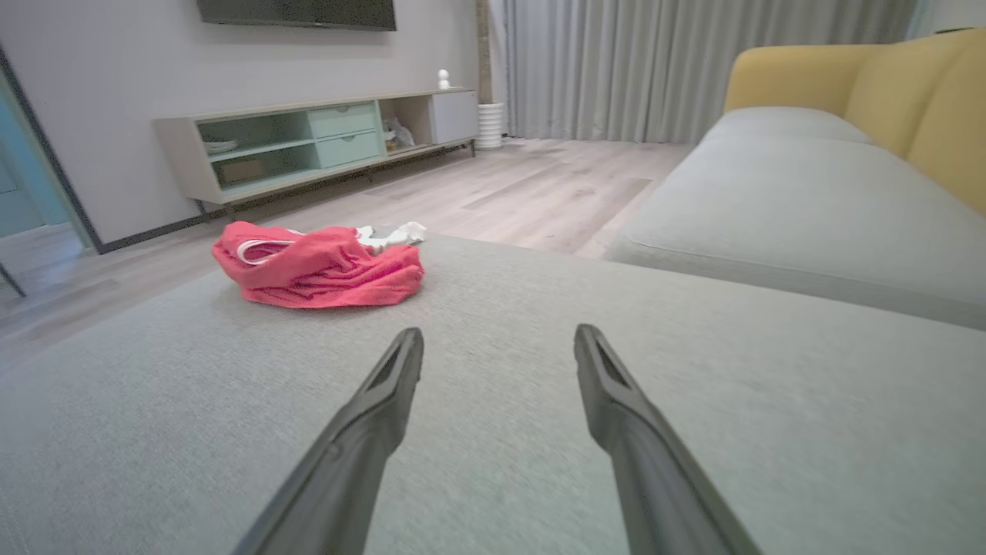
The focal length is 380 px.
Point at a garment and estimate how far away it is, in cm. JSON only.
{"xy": [319, 267], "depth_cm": 35.6}
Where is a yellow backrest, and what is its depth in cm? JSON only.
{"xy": [886, 76], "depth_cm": 139.2}
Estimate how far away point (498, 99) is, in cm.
367.0
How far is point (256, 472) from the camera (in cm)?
22.0
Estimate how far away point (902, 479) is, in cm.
17.8
